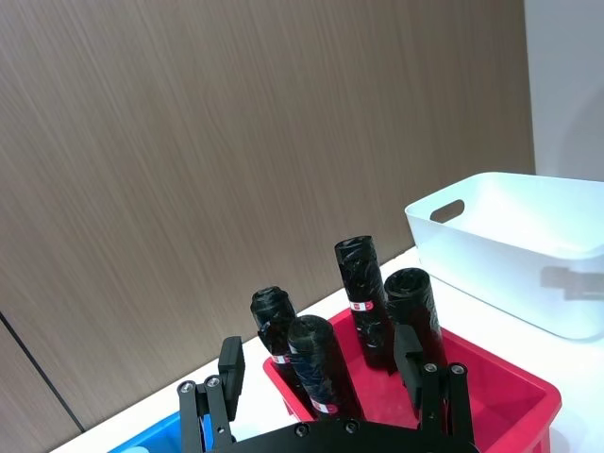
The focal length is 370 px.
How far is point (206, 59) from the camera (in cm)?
50.0
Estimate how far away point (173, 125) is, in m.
0.497
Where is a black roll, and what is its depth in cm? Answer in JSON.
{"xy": [317, 359], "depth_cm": 29.5}
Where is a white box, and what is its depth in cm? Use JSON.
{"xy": [523, 249], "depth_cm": 40.6}
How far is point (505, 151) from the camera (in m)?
0.803
